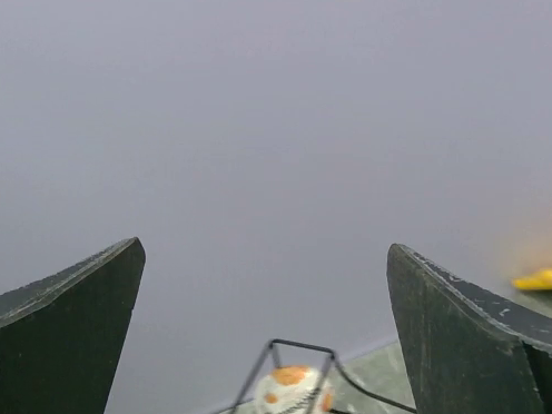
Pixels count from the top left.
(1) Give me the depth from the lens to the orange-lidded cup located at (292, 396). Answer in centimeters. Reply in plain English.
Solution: I'd estimate 53.0 centimetres.
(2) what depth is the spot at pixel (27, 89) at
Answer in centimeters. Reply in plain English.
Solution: 50.0 centimetres or so.
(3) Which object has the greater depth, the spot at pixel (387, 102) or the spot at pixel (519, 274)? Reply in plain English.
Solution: The spot at pixel (519, 274), it's more distant.
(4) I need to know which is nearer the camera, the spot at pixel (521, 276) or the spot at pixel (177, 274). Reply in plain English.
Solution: That's the spot at pixel (177, 274).
